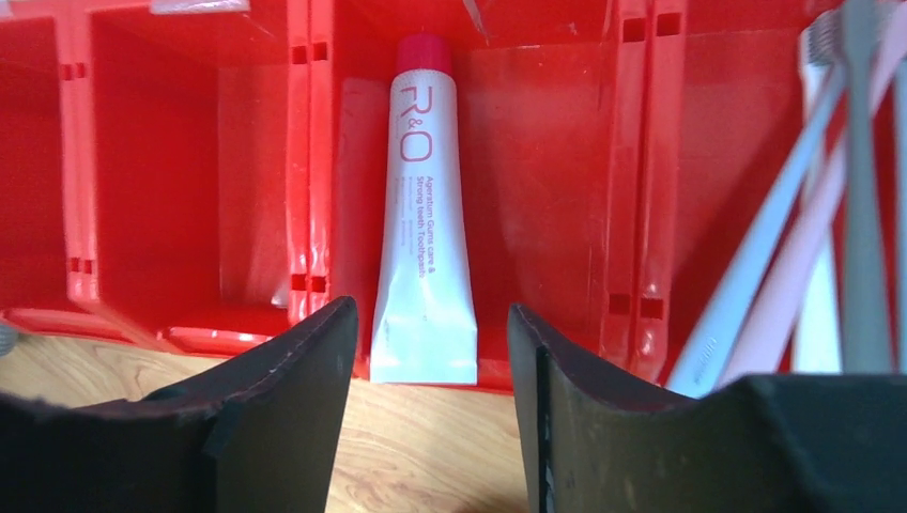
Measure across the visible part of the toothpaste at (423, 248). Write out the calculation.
Actual size: about 15.8 cm
Edges: (423, 34), (423, 383)
Apparent size = 383 - 34 = 349 px
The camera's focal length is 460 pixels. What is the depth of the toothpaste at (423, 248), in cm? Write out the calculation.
Depth = focal length * actual size / apparent size = 460 * 15.8 / 349 = 20.8 cm
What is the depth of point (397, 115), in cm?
21.0
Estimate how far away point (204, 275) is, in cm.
27.1
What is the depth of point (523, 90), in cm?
22.8
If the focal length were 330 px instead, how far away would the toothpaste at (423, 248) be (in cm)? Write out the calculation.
Depth = focal length * actual size / apparent size = 330 * 15.8 / 349 = 14.9 cm
